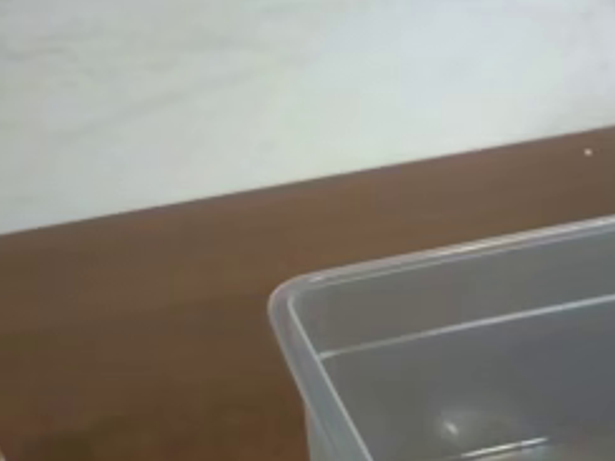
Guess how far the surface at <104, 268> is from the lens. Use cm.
approximately 53.3 cm
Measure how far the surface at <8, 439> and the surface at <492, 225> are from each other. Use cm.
approximately 33.2 cm
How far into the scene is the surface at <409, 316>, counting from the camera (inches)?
approximately 12.7 in
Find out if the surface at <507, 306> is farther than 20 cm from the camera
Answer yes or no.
yes
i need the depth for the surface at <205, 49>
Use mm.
approximately 585 mm
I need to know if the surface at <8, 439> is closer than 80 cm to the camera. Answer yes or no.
yes
